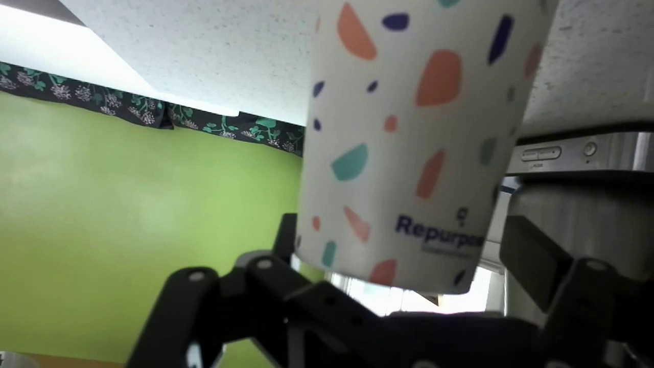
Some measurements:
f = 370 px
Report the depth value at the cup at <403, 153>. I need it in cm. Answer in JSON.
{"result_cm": 10}
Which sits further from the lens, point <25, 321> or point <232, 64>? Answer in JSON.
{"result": "point <25, 321>"}
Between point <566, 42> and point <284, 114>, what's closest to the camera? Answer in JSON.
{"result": "point <566, 42>"}
